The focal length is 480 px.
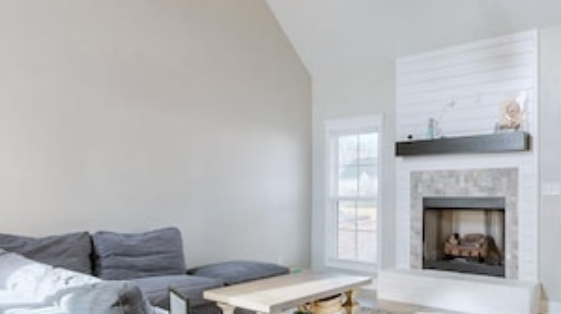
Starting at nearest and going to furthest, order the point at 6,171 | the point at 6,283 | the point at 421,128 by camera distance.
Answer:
the point at 6,283, the point at 6,171, the point at 421,128

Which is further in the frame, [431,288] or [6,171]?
[431,288]

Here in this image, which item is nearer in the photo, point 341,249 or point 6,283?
point 6,283

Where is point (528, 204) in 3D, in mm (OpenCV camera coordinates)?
(2507, 485, 4587)

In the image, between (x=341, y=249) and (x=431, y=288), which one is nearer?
(x=431, y=288)

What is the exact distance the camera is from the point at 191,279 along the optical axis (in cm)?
406

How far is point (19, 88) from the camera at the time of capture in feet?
13.2

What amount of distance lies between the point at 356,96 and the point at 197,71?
206 cm

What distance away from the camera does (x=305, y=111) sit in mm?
6492

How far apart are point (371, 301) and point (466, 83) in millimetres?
2598

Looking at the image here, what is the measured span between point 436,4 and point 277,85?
2.11 m

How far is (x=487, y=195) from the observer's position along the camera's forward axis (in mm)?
4892

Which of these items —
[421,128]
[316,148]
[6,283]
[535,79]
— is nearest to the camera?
[6,283]

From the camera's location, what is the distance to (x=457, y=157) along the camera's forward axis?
16.9 ft

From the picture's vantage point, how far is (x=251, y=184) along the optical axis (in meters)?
5.69

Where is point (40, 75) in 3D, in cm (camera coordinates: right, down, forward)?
(-191, -63, 414)

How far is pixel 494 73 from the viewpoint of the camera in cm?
494

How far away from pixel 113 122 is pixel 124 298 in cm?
291

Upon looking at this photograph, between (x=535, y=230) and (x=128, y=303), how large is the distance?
4068 millimetres

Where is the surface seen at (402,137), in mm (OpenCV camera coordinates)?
(1488, -220, 5643)

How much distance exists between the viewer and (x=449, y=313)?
446cm

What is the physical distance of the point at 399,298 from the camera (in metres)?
4.99

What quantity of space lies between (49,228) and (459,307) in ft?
12.4
